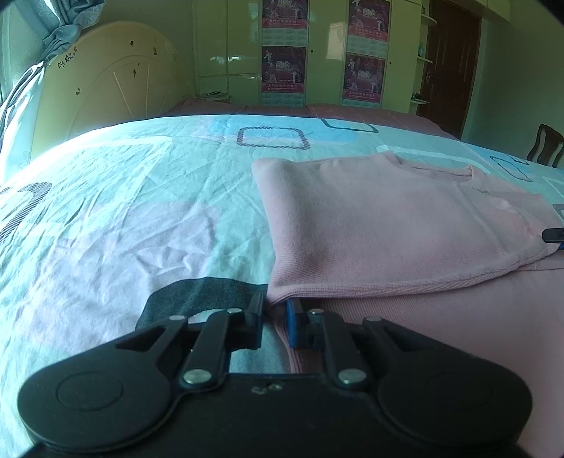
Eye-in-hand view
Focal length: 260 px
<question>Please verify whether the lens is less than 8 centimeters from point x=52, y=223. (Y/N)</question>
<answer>N</answer>
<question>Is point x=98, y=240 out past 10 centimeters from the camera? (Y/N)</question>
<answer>Y</answer>
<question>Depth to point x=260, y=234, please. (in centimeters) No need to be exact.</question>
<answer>20</answer>
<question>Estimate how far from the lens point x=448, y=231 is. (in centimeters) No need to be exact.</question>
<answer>20</answer>
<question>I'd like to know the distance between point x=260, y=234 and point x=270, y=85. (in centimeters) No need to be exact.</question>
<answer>232</answer>
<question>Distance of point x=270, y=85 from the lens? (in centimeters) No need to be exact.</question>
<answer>207</answer>
